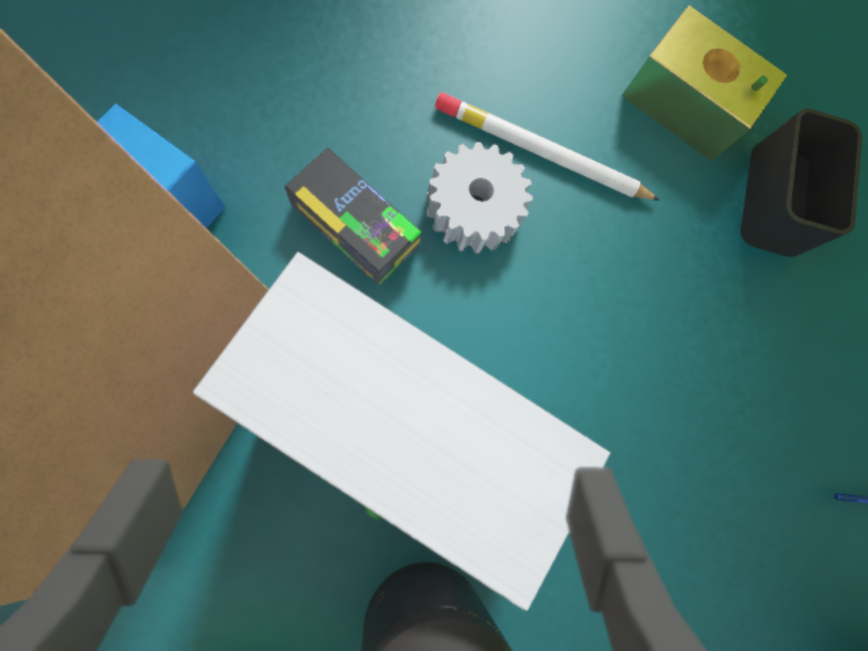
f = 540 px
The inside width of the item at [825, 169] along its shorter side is 0.032 m.
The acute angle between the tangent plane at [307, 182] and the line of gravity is 90°.
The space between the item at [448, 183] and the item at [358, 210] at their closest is 0.013 m.
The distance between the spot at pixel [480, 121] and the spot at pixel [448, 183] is 0.050 m.
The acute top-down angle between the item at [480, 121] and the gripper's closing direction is 23°.
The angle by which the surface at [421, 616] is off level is 89°.
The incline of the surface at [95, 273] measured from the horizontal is 79°.
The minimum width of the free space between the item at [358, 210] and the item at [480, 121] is 0.065 m.
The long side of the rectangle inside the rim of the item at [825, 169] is 0.061 m.
